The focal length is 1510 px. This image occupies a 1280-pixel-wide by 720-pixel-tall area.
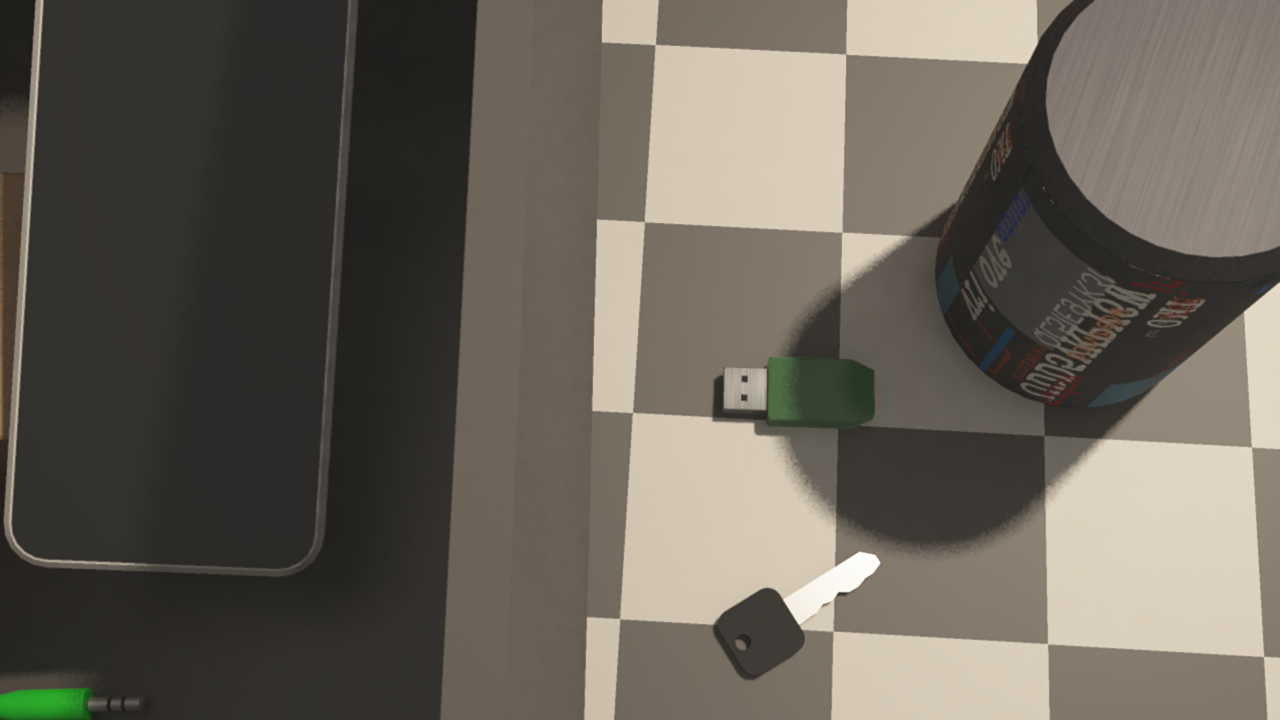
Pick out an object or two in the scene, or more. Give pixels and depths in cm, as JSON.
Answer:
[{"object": "can", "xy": [1120, 200], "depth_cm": 31.0}]

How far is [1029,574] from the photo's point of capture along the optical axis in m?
0.40

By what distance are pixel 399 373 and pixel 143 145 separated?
0.321 feet

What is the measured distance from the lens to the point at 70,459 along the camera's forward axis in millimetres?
344

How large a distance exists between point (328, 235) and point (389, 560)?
0.09 m

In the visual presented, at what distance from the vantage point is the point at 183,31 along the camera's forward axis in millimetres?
346

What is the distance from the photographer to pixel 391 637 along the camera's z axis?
0.39 m

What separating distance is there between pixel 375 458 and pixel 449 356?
3.4 centimetres

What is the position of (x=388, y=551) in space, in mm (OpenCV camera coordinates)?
(-66, 51, 398)

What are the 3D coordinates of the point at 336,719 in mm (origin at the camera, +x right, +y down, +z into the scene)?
(-78, 92, 386)

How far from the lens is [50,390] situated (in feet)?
1.12

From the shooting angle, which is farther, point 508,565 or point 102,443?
point 102,443

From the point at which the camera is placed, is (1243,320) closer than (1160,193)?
No

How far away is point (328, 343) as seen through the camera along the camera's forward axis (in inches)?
13.86

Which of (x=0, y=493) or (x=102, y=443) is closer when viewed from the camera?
(x=102, y=443)

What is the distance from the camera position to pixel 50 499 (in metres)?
0.34

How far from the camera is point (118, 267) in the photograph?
0.34 meters

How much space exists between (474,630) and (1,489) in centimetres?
27.2
